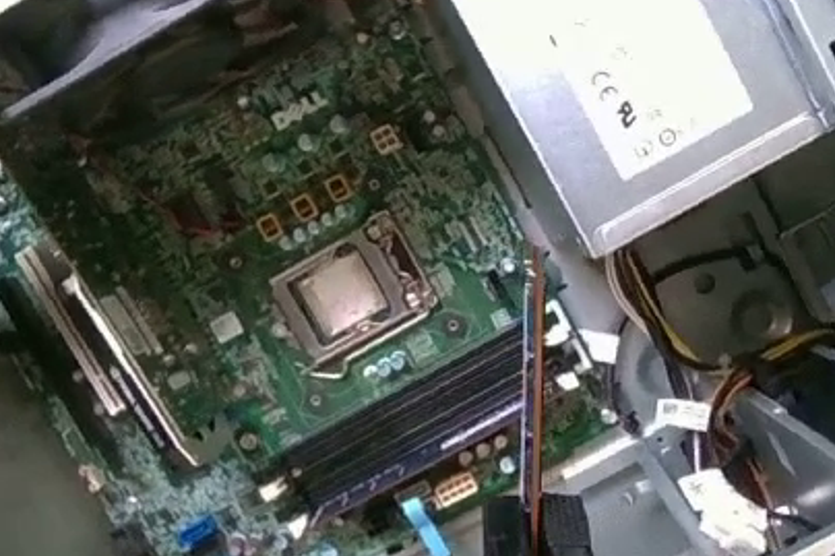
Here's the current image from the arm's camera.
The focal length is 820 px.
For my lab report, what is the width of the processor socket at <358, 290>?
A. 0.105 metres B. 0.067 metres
B
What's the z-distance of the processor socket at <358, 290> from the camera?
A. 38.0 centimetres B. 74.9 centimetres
A
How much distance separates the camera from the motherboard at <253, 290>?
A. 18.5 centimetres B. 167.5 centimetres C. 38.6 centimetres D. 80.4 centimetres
C
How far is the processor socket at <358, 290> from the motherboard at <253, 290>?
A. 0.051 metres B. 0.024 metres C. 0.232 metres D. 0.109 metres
A
